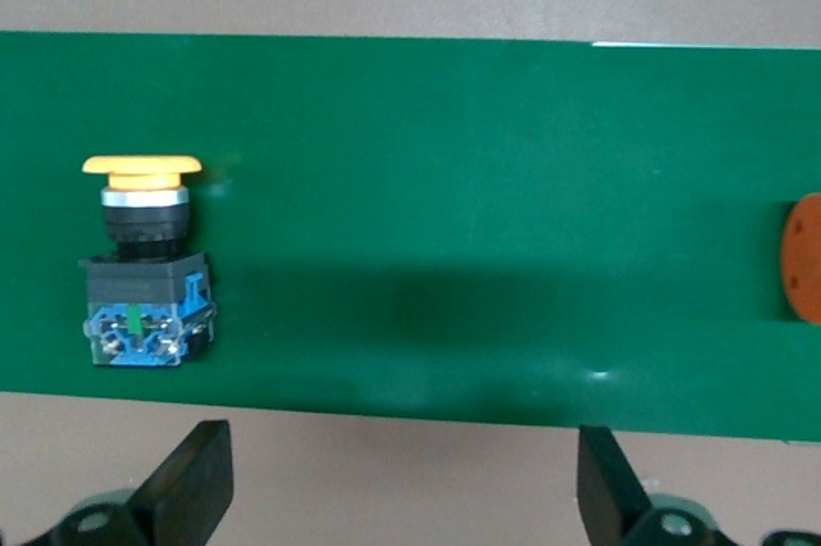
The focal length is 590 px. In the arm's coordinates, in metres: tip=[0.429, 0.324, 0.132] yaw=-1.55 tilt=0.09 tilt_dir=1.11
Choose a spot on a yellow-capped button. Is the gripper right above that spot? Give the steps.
Yellow-capped button: pixel (128, 173)
Going straight down, the gripper lands at: (435, 364)
Error right in the picture ≈ -0.108 m
Error up in the picture ≈ 0.076 m
Picture right, in the arm's axes = (cos(yaw), sin(yaw)) = (cos(-1.55), sin(-1.55)) = (0.021, -1.000)
Picture up, in the arm's axes = (-sin(yaw), cos(yaw)) = (1.000, 0.021)
Move = error right × picture right + error up × picture up = -0.108 × (0.021, -1.000) + 0.076 × (1.000, 0.021) = (0.074, 0.110) m
Goal = tip + move = (0.429, 0.324) + (0.074, 0.110) = (0.503, 0.434) m
Length of the move = √(0.074² + 0.110²) = 0.133 m
Lined up (within 0.02 m)? 0.133 ≥ 0.02, so no
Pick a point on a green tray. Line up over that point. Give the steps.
Green tray: pixel (478, 229)
Going straight down, the gripper lands at: (435, 364)
Error right in the picture ≈ 0.018 m
Error up in the picture ≈ 0.054 m
Picture right, in the arm's axes = (cos(yaw), sin(yaw)) = (cos(-1.55), sin(-1.55)) = (0.021, -1.000)
Picture up, in the arm's axes = (-sin(yaw), cos(yaw)) = (1.000, 0.021)
Move = error right × picture right + error up × picture up = 0.018 × (0.021, -1.000) + 0.054 × (1.000, 0.021) = (0.054, -0.017) m
Goal = tip + move = (0.429, 0.324) + (0.054, -0.017) = (0.483, 0.307) m
Length of the move = √(0.054² + (-0.017)²) = 0.057 m
Already lined up (within 0.02 m)? 0.057 ≥ 0.02, so no
